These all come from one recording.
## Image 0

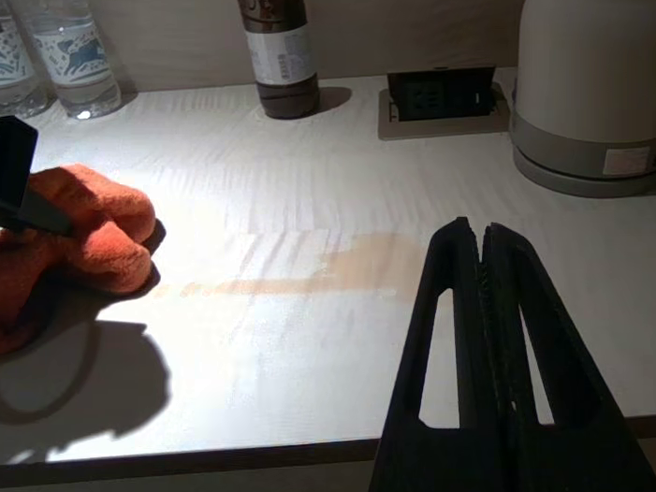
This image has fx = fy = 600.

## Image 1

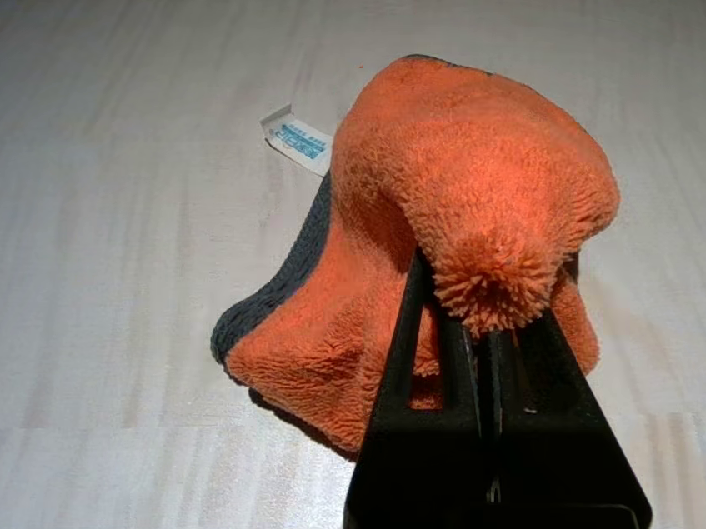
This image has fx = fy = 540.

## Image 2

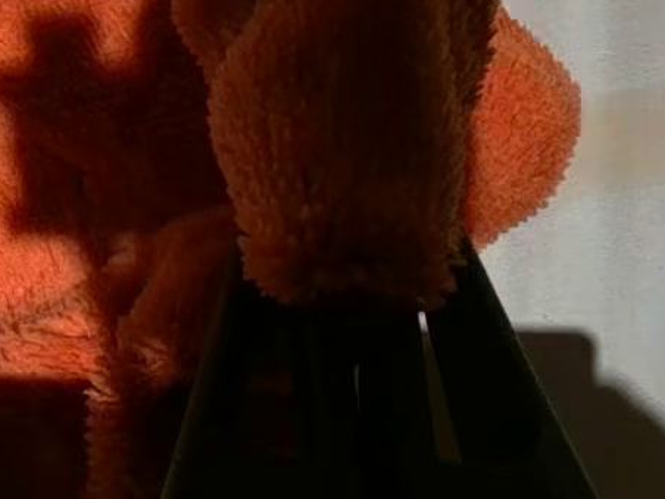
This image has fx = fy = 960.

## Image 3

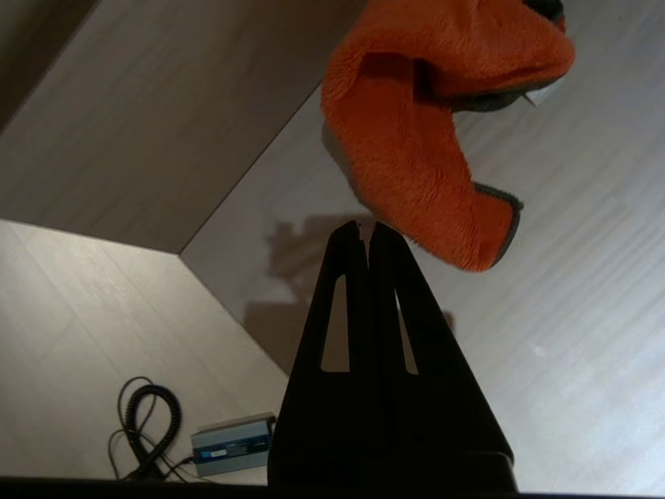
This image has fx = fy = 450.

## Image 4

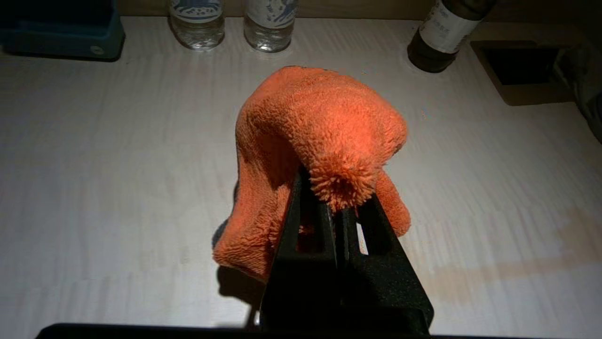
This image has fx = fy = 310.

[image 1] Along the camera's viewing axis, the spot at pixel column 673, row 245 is 20.8 centimetres out.
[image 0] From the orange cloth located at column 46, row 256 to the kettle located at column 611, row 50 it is 39.5 centimetres.
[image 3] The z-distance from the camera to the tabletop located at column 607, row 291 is 23.9 centimetres.
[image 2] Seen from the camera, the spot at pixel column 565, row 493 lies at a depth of 8.2 centimetres.
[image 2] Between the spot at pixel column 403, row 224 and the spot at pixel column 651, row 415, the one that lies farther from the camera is the spot at pixel column 651, row 415.
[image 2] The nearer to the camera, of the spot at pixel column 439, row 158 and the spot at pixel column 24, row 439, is the spot at pixel column 439, row 158.
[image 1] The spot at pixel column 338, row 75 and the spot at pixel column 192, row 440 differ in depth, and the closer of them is the spot at pixel column 192, row 440.
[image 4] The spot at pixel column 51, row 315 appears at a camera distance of 24.3 centimetres.
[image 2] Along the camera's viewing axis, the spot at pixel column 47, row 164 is 13.3 centimetres out.
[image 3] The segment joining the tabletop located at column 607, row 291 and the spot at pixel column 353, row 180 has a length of 15.6 centimetres.
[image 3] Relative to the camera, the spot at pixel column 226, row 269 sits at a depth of 29.8 centimetres.
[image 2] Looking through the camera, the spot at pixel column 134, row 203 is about 13.5 centimetres away.
